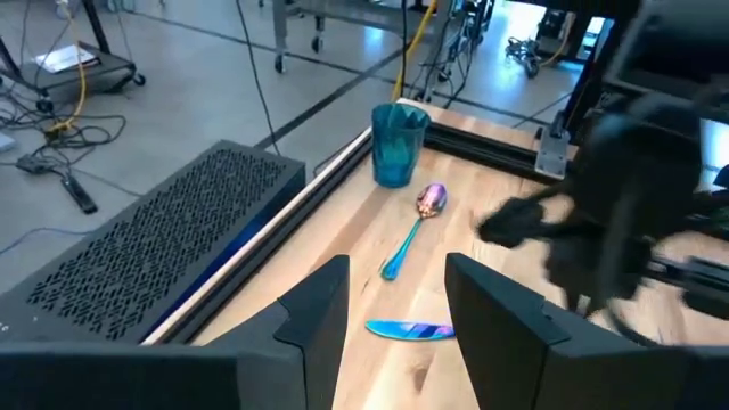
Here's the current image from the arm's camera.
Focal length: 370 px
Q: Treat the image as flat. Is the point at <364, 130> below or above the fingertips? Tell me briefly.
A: In the image, the point at <364, 130> is above the fingertips.
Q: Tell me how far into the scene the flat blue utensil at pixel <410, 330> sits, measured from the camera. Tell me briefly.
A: About 41 centimetres.
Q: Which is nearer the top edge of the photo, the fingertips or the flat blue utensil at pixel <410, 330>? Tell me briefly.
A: The fingertips are closer to the top edge than the flat blue utensil at pixel <410, 330>.
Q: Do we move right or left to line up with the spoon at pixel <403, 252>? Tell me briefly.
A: For the spoon at pixel <403, 252>, it's right.
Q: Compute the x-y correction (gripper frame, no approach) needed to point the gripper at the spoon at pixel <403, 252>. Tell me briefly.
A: You'd move 4 centimetres to the right and 17 centimetres down.
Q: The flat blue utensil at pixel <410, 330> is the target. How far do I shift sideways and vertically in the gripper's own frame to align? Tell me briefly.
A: It's 4 centimetres to the right and 21 centimetres down.
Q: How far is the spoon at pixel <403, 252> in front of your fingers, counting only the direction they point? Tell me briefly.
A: 35 centimetres or so.
